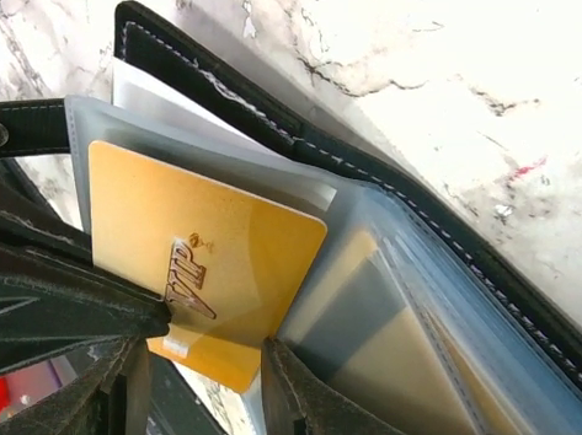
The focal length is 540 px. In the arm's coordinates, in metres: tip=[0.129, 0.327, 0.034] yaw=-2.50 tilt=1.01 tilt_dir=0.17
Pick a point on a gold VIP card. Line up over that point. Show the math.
Gold VIP card: at (196, 240)
Going straight down, the gripper lands at: (221, 341)
Error right in the image ≈ 0.006 m (measured in the arm's xy plane; from this camera angle, the point appears left of the landing spot)
Error up in the image ≈ 0.037 m
Image right, in the arm's axes = (cos(yaw), sin(yaw)) = (cos(-2.50), sin(-2.50)) = (-0.801, -0.598)
Image up, in the arm's axes = (-sin(yaw), cos(yaw)) = (0.598, -0.801)
Move = error right × image right + error up × image up = 0.006 × (-0.801, -0.598) + 0.037 × (0.598, -0.801) = (0.017, -0.033) m
Goal = tip + move = (0.129, 0.327) + (0.017, -0.033) = (0.146, 0.294) m
Distance to move = √(0.017² + (-0.033)²) = 0.037 m
Lined up before moving (within 0.02 m)? 0.037 ≥ 0.02, so no
